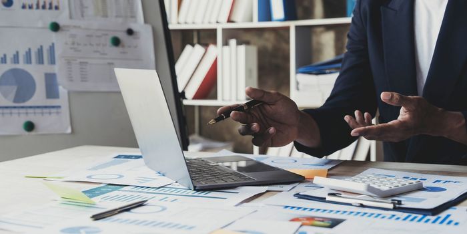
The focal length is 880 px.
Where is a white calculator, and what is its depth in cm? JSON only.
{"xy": [370, 184], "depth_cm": 139.0}
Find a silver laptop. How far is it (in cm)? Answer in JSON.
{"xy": [171, 148], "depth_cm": 145.6}
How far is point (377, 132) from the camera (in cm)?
158.4
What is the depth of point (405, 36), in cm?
196.7
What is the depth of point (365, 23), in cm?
208.1
